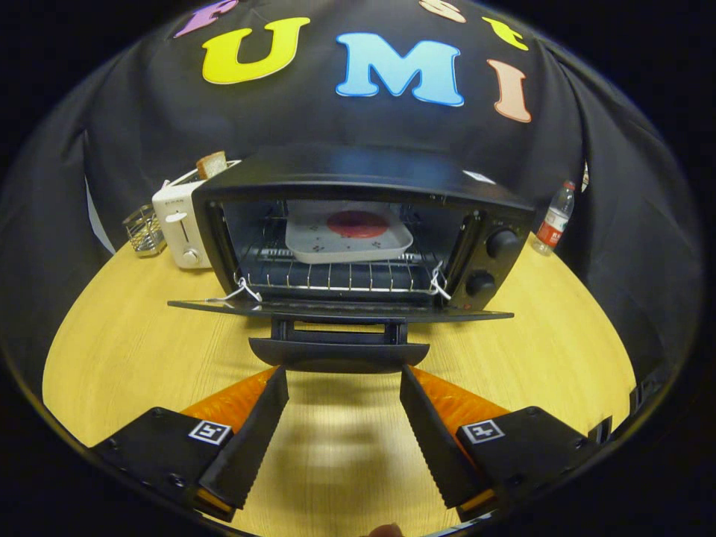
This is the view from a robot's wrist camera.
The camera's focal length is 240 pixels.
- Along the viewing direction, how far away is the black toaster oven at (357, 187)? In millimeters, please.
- 157 millimeters
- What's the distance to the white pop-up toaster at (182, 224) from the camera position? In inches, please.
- 10.2 inches
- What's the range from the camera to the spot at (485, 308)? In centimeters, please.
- 30.5 centimeters
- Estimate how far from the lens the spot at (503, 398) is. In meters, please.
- 0.192 meters
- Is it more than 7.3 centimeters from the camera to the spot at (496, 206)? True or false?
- true
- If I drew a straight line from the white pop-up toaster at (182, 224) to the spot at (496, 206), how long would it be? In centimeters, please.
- 35.4 centimeters
